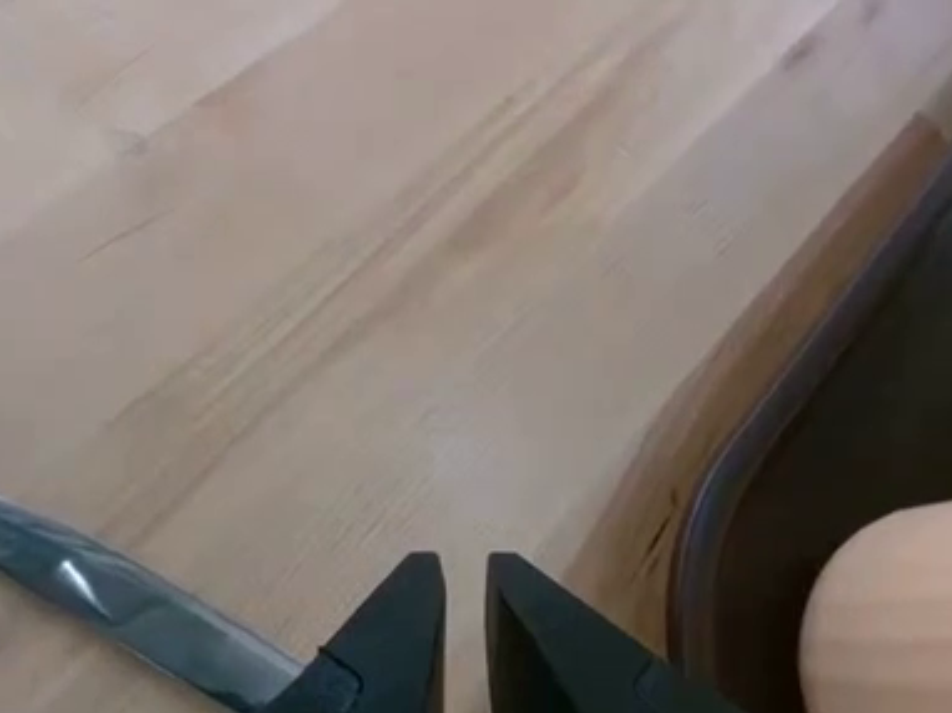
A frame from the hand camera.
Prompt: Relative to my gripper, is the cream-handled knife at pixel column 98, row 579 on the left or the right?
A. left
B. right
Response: A

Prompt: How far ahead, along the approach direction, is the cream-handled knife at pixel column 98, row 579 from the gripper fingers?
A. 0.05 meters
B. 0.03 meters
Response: A

